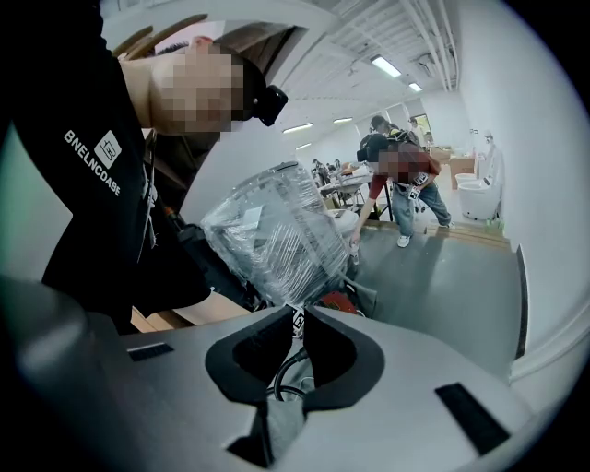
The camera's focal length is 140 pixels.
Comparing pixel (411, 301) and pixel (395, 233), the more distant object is pixel (395, 233).
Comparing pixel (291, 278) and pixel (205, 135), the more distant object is pixel (205, 135).
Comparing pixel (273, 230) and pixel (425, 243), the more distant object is pixel (425, 243).
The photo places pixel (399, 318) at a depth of 29.6 in.
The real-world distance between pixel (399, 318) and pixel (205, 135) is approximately 90.6 in.
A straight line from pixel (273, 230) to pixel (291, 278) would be 12.3 in long.
